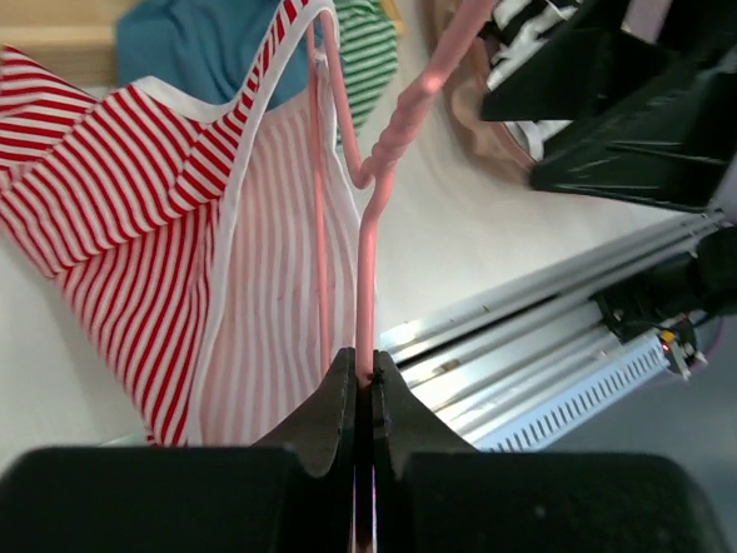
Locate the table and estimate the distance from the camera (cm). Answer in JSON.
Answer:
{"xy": [23, 327], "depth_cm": 34.5}

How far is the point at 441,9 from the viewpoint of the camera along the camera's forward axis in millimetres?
519

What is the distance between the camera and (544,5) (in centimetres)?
50.4

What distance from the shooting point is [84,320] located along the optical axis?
1.092ft

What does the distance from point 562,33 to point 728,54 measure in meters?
0.112

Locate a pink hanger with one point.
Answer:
(371, 222)

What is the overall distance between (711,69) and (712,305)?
438 millimetres

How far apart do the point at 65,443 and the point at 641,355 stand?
1.944ft

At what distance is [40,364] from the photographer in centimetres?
34.3

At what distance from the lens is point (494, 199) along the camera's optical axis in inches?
21.76

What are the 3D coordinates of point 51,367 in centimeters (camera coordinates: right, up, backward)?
(-22.5, -6.5, -34.5)

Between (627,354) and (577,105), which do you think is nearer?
(577,105)

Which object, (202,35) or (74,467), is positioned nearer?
(74,467)

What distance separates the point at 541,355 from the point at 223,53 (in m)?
0.420

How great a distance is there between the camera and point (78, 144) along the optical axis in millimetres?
344

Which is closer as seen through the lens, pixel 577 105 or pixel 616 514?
pixel 616 514

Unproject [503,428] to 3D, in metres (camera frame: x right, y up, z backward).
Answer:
(0.134, -0.151, -0.477)

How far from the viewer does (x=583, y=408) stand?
52.2 centimetres

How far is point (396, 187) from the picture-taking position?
1.654ft
